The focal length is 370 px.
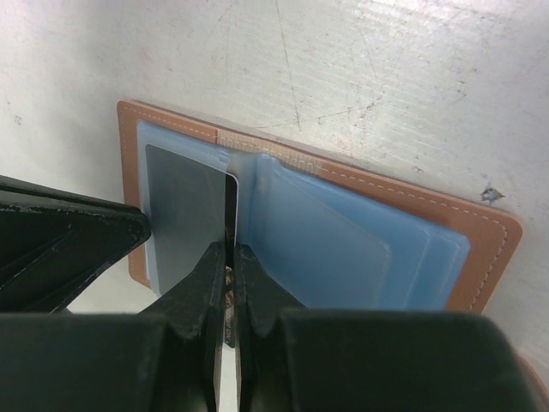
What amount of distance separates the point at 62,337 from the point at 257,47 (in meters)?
0.120

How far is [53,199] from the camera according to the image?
142 millimetres

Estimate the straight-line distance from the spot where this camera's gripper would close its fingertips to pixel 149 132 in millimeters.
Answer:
65

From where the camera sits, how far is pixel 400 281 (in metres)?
0.122

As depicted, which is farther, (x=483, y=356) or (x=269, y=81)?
(x=269, y=81)

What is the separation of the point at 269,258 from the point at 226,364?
5.7 centimetres

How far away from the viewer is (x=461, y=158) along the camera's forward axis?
0.111 m

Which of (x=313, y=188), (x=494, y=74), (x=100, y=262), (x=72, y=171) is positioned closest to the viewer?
(x=494, y=74)

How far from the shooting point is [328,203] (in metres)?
0.128

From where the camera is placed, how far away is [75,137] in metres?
0.198

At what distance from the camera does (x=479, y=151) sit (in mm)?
109

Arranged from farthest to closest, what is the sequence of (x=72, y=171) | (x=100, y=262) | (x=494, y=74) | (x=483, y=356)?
(x=72, y=171)
(x=100, y=262)
(x=494, y=74)
(x=483, y=356)

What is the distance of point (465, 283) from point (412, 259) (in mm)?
17

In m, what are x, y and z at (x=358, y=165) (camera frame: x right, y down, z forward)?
(0.027, -0.013, 0.126)

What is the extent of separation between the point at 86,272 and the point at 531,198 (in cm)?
16.2

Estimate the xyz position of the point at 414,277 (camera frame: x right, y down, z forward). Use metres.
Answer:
(0.043, 0.022, 0.120)

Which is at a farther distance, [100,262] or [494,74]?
[100,262]

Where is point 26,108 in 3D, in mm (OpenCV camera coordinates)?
(-154, -60, 214)

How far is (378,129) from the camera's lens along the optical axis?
11.9 cm

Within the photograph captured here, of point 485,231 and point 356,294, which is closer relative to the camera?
point 485,231

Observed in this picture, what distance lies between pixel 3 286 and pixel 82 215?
0.038 meters

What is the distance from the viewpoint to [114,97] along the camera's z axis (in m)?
0.172

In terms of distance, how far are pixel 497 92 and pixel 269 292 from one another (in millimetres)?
78

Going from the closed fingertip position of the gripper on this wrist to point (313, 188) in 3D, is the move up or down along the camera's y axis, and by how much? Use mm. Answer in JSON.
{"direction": "up", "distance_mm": 24}

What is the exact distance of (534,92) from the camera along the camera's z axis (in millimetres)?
99

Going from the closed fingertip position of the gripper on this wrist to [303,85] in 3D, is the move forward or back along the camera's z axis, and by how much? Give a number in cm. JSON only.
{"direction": "back", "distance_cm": 2.2}

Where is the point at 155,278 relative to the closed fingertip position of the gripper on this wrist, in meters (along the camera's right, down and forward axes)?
(-0.044, 0.020, 0.043)
